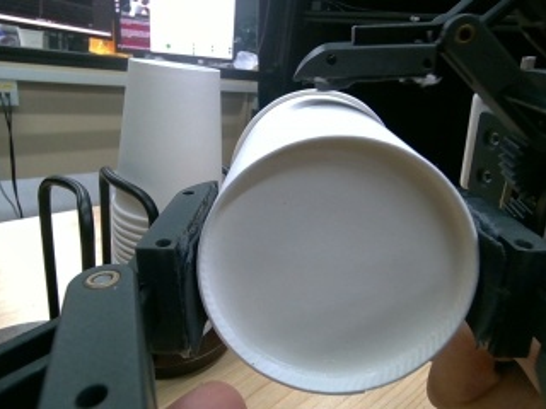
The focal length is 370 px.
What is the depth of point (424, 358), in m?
0.078
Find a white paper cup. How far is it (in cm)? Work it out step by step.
Location: (338, 247)
Edges: (239, 355), (417, 154)
Size in pixels = sqrt((417 - 239)^2 + (355 - 154)^2) = 268 px
Actual size ≈ 5.6 cm
Distance = focal length * actual size / size in pixels = 370 * 5.6 / 268 = 7.7 cm
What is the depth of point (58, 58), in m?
0.978
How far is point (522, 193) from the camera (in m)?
0.130
